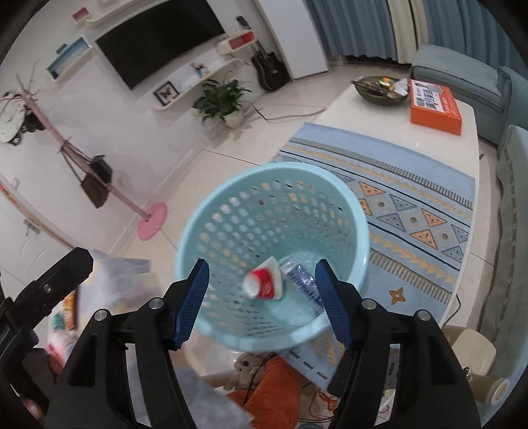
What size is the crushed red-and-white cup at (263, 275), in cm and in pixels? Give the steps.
True size ≈ 7.6 cm
Edge pixels: (263, 262), (263, 299)
Size in the image = 299 - 262 = 37 px
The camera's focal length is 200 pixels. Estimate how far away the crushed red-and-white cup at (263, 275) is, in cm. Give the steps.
Depth = focal length × true size / size in the image = 200 × 7.6 / 37 = 41.1 cm
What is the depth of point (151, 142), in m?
1.454
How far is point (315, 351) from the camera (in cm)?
34.2
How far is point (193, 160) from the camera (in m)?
1.759
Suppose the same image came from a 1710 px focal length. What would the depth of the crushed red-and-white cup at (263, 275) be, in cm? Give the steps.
Depth = focal length × true size / size in the image = 1710 × 7.6 / 37 = 351.2 cm
